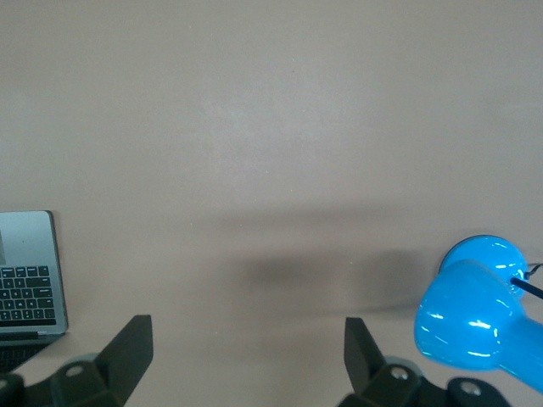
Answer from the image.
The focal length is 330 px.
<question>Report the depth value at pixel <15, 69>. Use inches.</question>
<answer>It's about 19.6 inches away.</answer>
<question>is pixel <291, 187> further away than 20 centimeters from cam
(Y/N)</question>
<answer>Y</answer>
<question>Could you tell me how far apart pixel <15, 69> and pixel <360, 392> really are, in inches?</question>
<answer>Around 25.1 inches, point to point.</answer>
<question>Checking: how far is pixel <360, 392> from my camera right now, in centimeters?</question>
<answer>The camera is 10.5 centimeters from pixel <360, 392>.</answer>
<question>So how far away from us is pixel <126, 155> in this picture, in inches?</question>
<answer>The depth is 20.2 inches.</answer>
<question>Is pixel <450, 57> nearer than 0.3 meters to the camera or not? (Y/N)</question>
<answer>N</answer>
